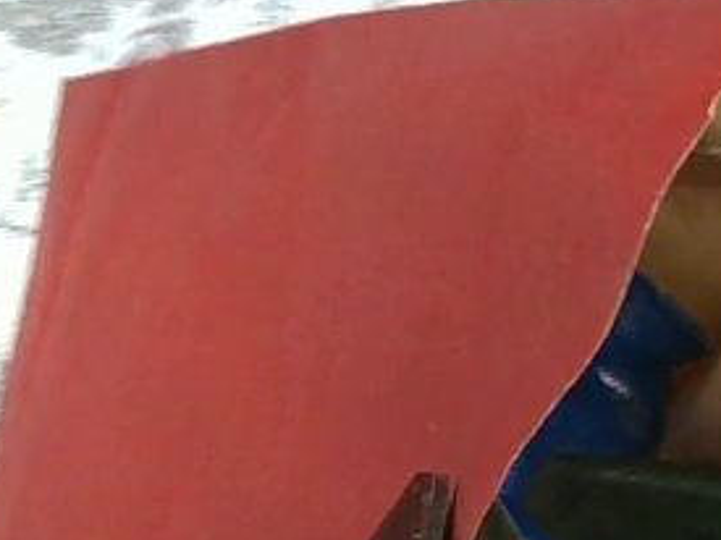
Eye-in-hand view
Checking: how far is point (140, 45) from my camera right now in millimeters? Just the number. 428
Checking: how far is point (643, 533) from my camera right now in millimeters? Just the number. 161
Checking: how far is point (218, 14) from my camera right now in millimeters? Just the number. 422
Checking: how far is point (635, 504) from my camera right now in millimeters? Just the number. 162
